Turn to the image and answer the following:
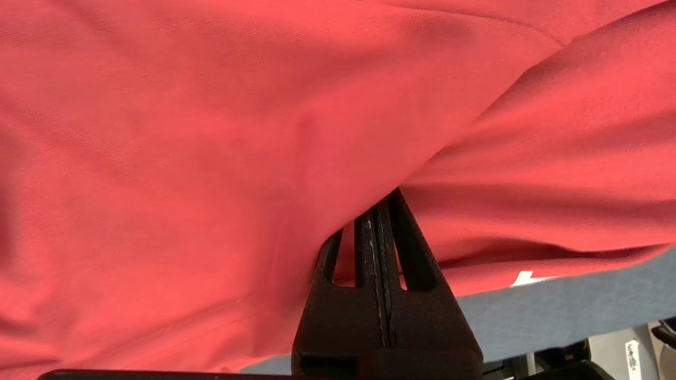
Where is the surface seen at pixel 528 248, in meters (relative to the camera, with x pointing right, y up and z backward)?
(0.082, -0.023, -0.144)

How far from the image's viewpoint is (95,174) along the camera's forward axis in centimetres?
11.7

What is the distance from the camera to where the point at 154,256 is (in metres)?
0.130

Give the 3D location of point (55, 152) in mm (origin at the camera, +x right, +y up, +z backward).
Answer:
(-94, 14, -114)

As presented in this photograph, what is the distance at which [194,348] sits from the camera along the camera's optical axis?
15.2cm

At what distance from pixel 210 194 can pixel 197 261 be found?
3.0cm

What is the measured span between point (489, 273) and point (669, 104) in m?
0.087

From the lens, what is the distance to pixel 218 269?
13.9 centimetres

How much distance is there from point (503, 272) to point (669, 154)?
0.239 feet

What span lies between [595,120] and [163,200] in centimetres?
15.7

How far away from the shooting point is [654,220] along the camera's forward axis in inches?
5.41

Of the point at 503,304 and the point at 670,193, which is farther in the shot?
the point at 503,304

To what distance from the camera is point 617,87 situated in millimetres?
116

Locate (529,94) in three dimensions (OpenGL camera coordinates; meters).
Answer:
(0.066, 0.034, -0.116)

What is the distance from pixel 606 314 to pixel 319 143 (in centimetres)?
18.8

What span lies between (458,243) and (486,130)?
0.046 metres

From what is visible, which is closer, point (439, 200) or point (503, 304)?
point (439, 200)

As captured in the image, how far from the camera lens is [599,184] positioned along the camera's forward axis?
13.0cm

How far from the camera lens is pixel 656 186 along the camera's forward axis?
13.2 cm

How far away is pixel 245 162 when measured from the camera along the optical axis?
0.120 metres
